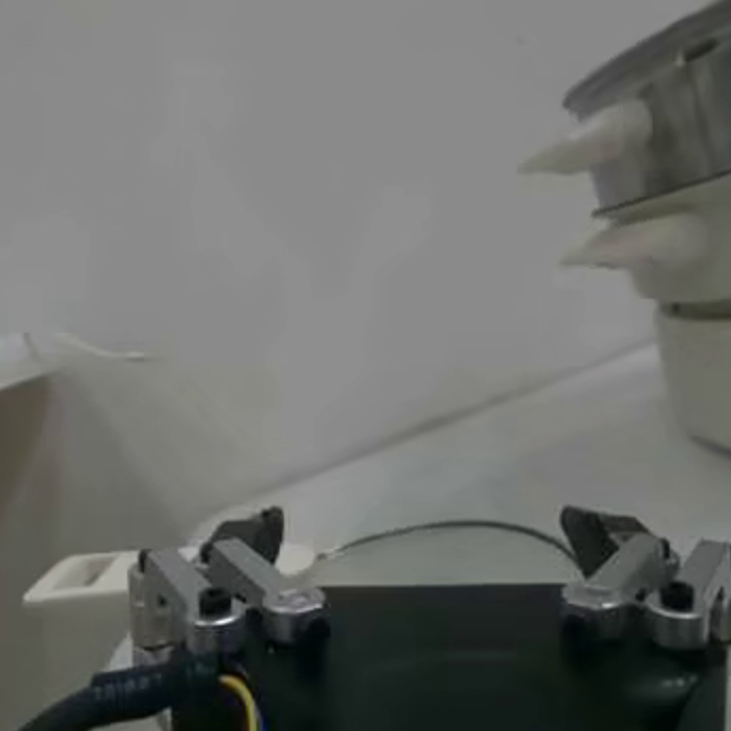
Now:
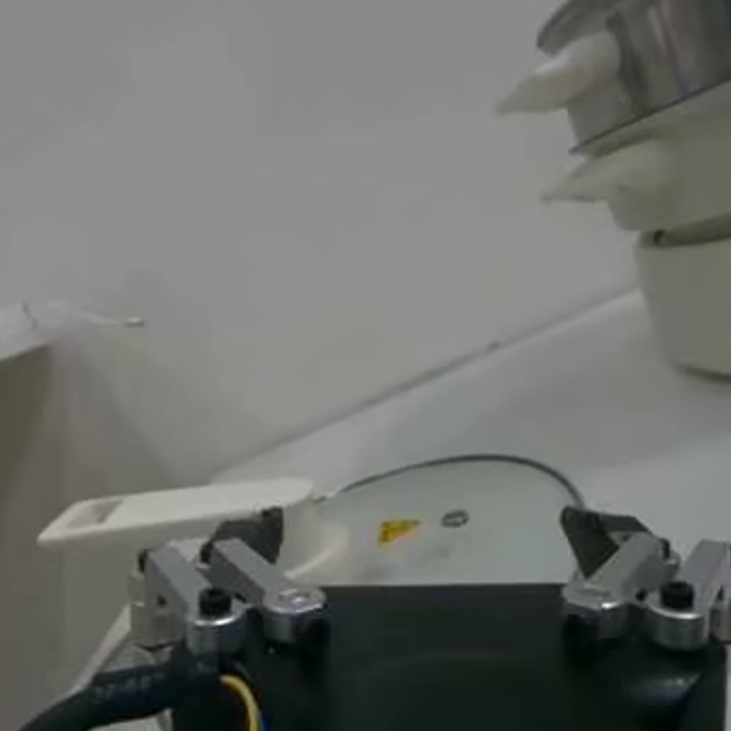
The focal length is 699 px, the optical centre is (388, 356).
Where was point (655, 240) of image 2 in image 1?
[676, 310]
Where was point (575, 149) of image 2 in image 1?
[598, 212]
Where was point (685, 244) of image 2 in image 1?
[710, 319]
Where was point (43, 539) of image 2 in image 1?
[28, 599]
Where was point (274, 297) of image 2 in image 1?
[279, 337]
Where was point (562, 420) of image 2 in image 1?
[573, 488]
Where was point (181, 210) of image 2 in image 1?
[190, 245]
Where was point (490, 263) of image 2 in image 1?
[500, 313]
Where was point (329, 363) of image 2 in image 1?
[332, 406]
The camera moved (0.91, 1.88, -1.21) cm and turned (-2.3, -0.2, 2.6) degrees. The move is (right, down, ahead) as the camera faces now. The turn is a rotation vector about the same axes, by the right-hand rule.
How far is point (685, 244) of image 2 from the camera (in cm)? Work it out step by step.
Match in image 1: (710, 319)
Lens distortion: small
Corrected for the turn = (710, 319) rotated by (2.3, 0.2, -2.6) degrees = (711, 276)
Disparity in y = 276 - 244 = 32 px
Pixels from centre = 276 - 356 = -80 px
Depth = (focal length · move down - pixels from centre · move ahead) / disparity = (699 · 1.88 - (-80) · (-1.21)) / 32 = (1314.12 - 96.8) / 32 = 1217.32 / 32 = 38.0 cm
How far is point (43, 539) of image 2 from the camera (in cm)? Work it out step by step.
Match in image 1: (28, 599)
Lens distortion: small
Corrected for the turn = (28, 599) rotated by (2.3, 0.2, -2.6) degrees = (46, 583)
Disparity in y = 583 - 539 = 44 px
Pixels from centre = 583 - 356 = 227 px
Depth = (focal length · move down - pixels from centre · move ahead) / disparity = (699 · 1.88 - 227 · (-1.21)) / 44 = (1314.12 - (-274.67)) / 44 = 1588.79 / 44 = 36.1 cm
